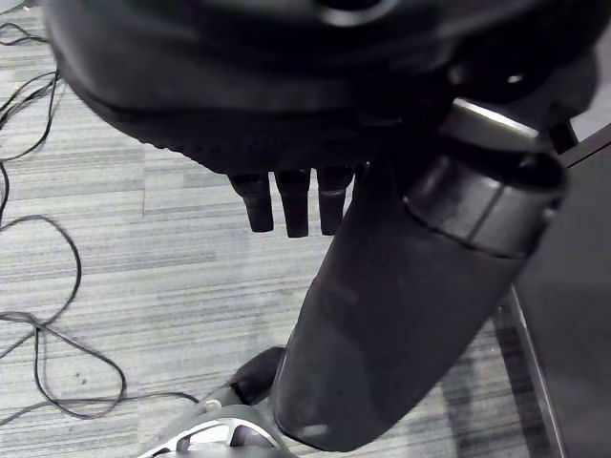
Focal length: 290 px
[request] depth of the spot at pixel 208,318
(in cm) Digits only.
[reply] 56.0
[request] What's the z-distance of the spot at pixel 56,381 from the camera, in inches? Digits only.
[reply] 20.3
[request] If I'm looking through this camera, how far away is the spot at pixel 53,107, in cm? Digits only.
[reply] 66.2
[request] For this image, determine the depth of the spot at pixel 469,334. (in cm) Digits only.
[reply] 7.0
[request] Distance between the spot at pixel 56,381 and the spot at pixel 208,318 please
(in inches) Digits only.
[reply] 11.2
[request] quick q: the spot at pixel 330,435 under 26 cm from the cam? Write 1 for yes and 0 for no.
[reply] 1
